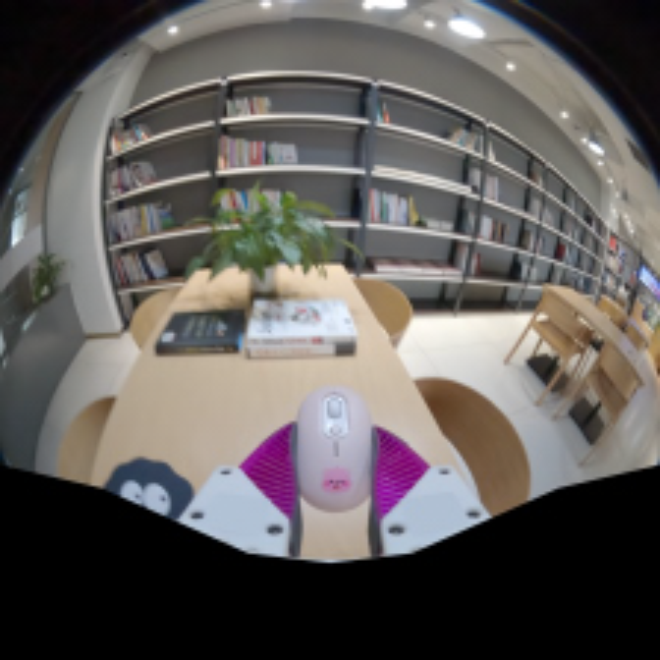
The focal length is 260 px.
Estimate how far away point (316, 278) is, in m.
1.056
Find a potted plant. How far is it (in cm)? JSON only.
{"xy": [293, 225], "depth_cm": 70.3}
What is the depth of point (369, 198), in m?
1.841
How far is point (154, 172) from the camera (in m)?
1.469
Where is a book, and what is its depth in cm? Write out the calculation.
Position in the image: (328, 319)
Edges: (248, 322), (352, 322)
Apparent span = 352 - 248 = 104 px
Real span: about 26.8 cm
Distance = focal length * real span / apparent span = 260 * 26.8 / 104 = 67.0 cm
